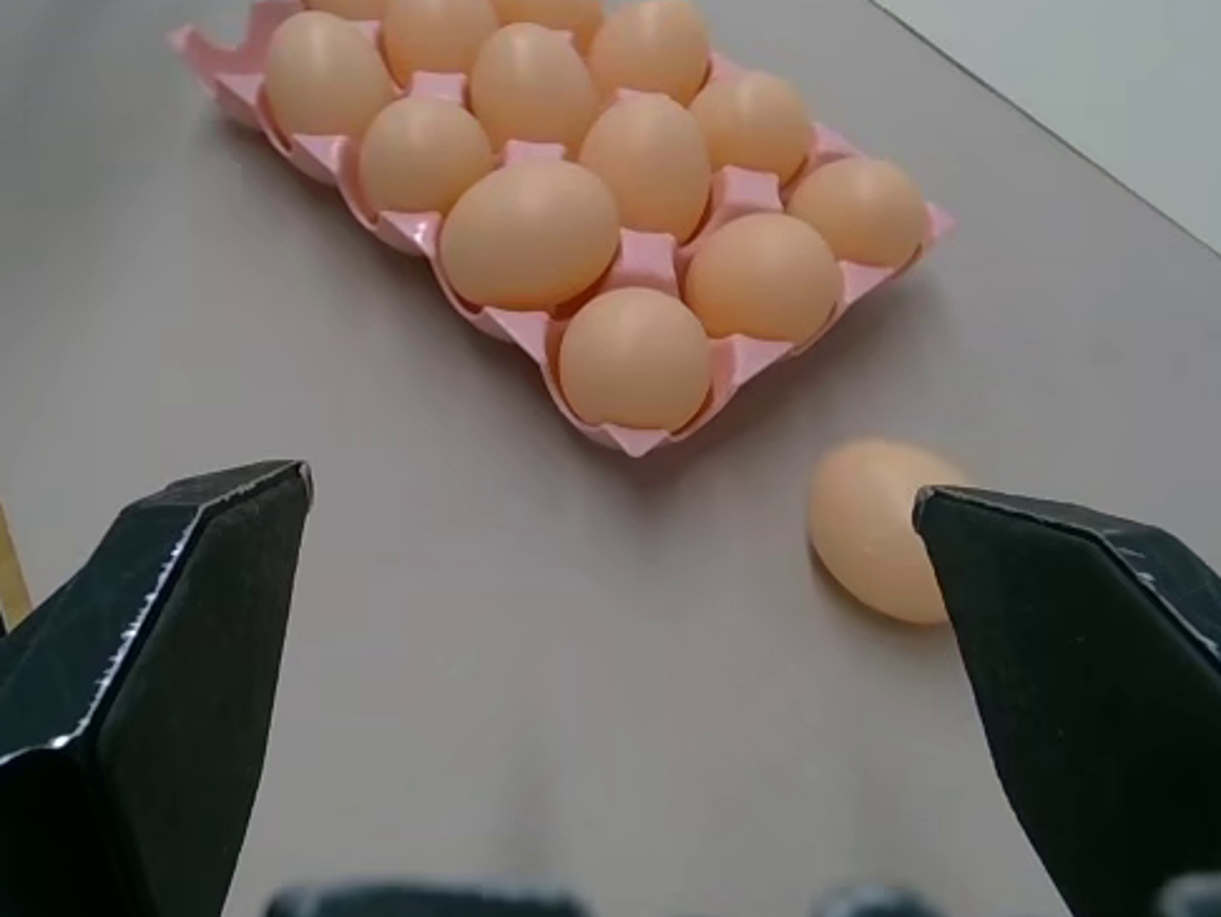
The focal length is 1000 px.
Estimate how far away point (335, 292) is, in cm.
30.3
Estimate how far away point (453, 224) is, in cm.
26.4
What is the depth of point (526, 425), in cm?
27.3
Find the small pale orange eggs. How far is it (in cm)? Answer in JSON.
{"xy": [531, 232], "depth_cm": 25.3}
